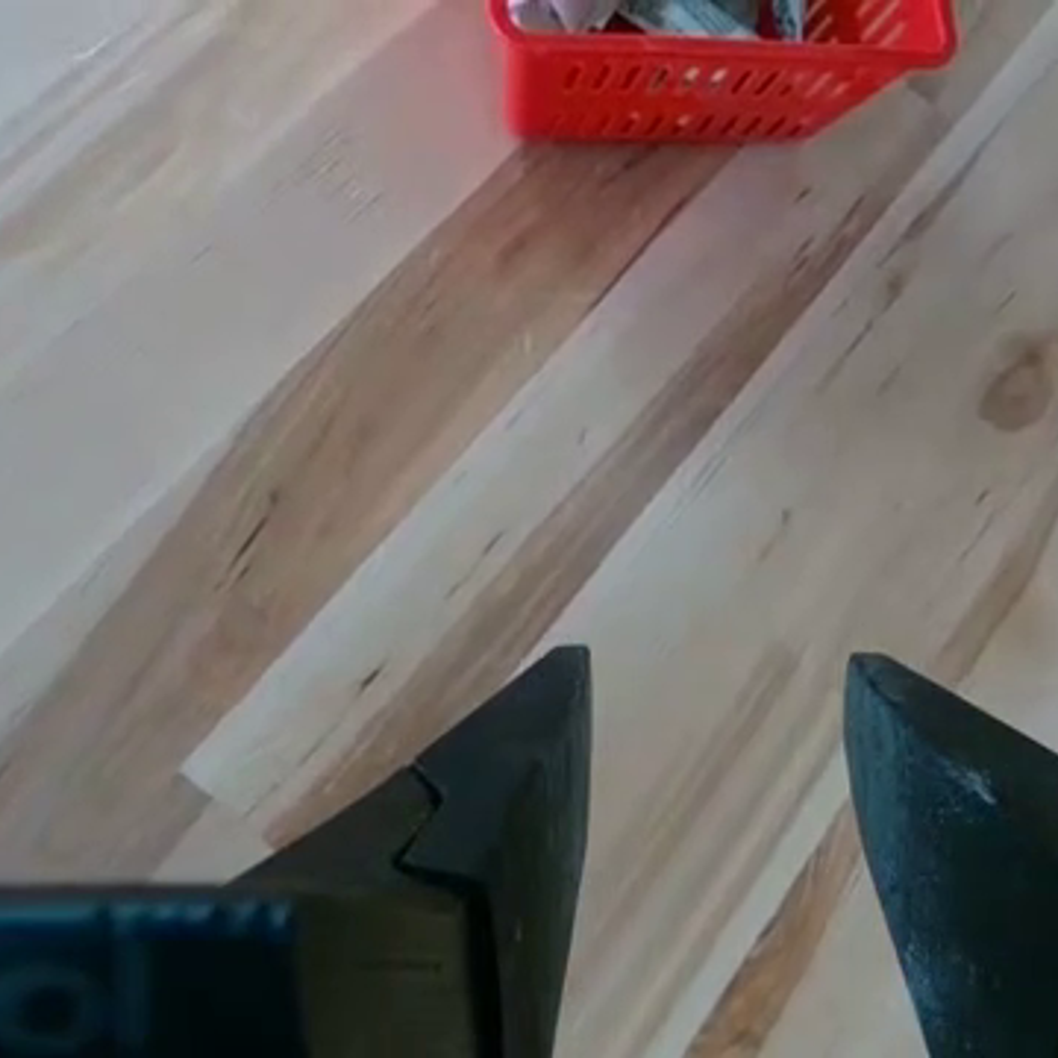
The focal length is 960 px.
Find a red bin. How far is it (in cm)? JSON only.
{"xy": [709, 72], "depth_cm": 22.2}
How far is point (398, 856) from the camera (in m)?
0.062
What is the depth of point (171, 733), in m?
0.208
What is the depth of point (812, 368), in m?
0.267
